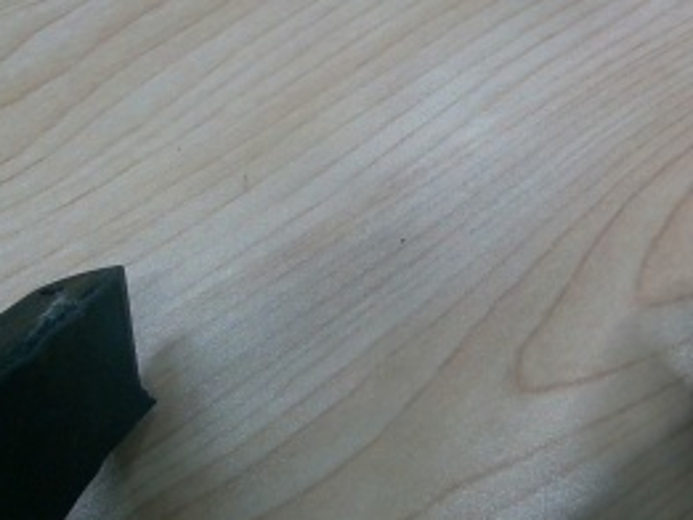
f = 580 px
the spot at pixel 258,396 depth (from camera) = 10 centimetres
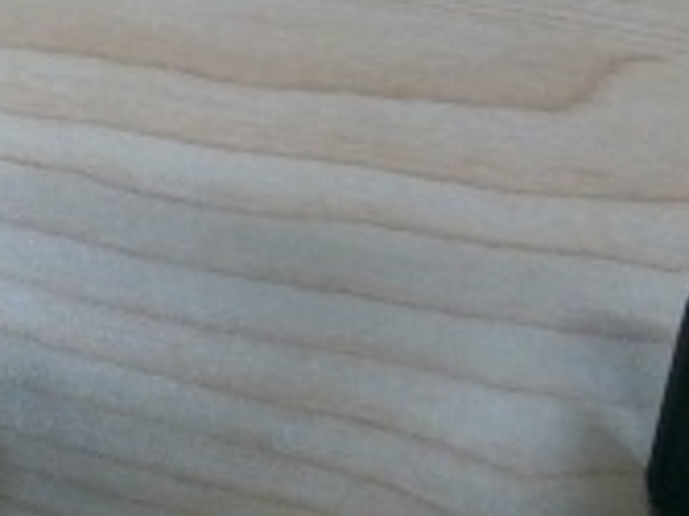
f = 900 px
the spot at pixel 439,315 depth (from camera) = 11 centimetres
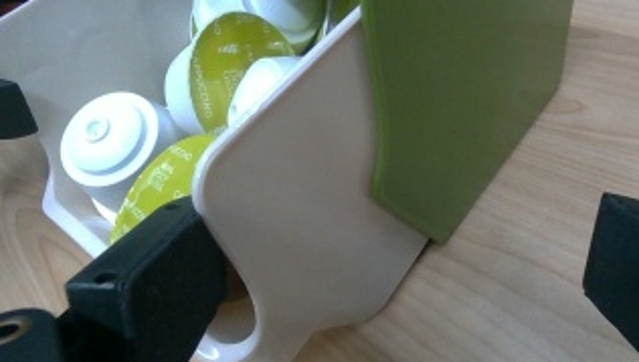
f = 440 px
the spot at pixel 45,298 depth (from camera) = 23 centimetres
